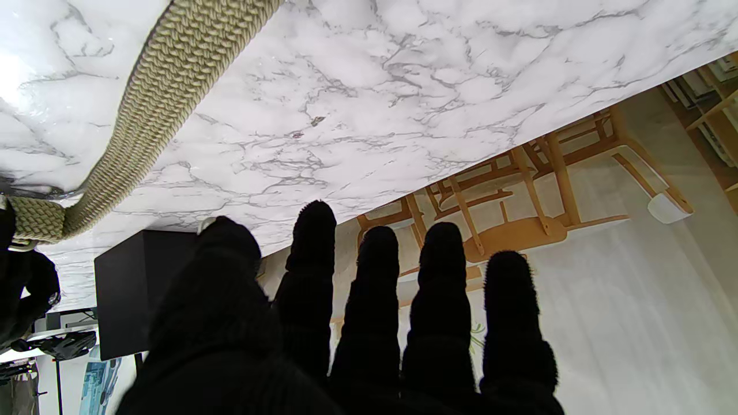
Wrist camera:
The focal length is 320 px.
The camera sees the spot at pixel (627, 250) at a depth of 50.7 centimeters.
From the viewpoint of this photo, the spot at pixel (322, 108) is 24.2 centimeters away.
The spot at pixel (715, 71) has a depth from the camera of 50.3 centimeters.
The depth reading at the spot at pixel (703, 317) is 44.7 centimeters.
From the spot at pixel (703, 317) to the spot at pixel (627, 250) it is 12.9 centimeters.
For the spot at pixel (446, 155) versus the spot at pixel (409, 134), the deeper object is the spot at pixel (446, 155).
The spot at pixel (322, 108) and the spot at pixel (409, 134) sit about 11.0 centimeters from each other.
